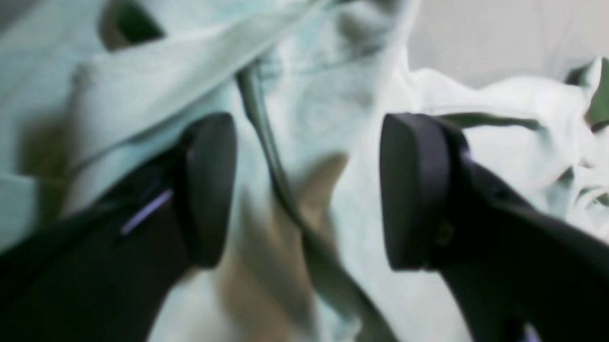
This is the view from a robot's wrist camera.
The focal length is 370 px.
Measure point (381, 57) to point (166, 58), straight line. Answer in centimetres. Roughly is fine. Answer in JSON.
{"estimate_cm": 7}
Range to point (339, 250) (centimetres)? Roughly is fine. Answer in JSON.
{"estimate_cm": 15}
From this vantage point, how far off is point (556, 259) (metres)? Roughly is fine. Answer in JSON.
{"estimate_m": 0.06}
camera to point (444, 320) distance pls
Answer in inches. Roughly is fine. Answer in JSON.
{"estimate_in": 8}
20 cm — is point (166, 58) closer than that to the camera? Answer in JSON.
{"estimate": true}
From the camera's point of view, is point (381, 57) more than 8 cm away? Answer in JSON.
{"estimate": true}
